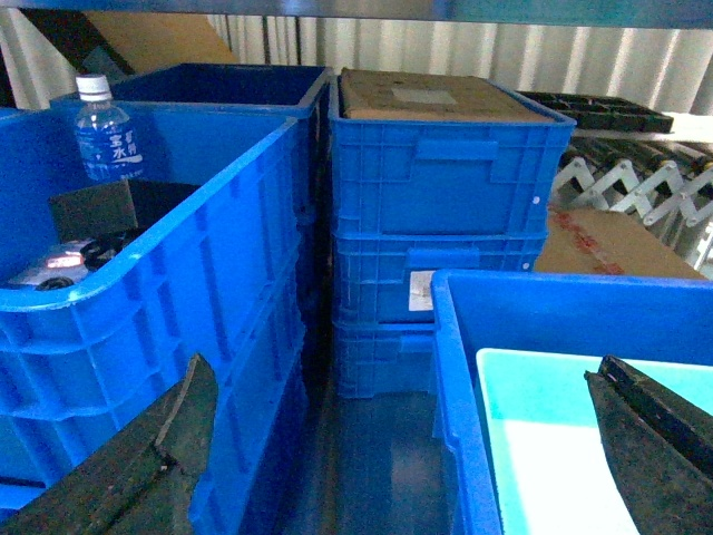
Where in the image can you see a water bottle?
[107, 127]

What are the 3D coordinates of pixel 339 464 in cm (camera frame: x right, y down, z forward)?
(-4.1, 28.0, 68.4)

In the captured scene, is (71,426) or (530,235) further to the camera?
(530,235)

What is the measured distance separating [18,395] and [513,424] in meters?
0.472

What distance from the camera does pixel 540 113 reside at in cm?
64.7

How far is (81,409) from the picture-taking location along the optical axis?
240mm

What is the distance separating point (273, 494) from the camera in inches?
22.81

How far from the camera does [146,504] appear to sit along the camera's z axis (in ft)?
0.237

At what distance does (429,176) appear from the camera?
59.8cm

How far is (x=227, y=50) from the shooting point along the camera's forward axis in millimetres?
1435

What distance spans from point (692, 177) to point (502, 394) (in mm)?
938

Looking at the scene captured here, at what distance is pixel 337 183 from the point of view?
619 mm

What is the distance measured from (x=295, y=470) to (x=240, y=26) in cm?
132.1

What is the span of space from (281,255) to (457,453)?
334mm

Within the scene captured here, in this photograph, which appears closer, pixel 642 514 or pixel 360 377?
pixel 642 514

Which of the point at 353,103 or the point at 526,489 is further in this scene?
the point at 353,103

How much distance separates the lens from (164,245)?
26.9 centimetres

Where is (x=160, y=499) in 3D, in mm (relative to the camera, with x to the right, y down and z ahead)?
(-35, 37, 76)
